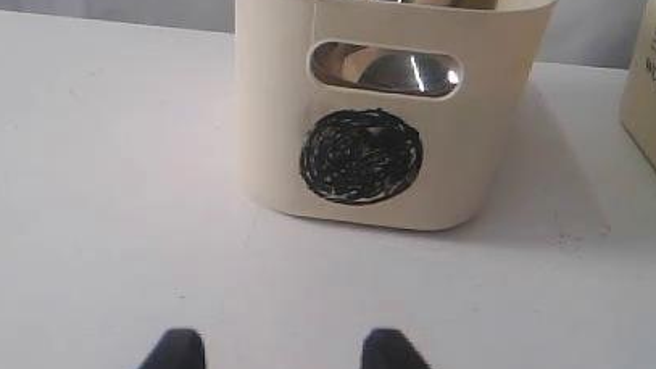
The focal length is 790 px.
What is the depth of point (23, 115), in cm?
55.7
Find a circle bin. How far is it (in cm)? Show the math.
Location: (334, 152)
Endpoints: (235, 42), (526, 78)
Apparent size = √((526 - 235)² + (78 - 42)²) = 293 px
Real size ≈ 15.7 cm
Depth = focal length · real size / apparent size = 790 · 15.7 / 293 = 42.3 cm
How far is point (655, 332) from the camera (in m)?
0.416
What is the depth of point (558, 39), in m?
0.762
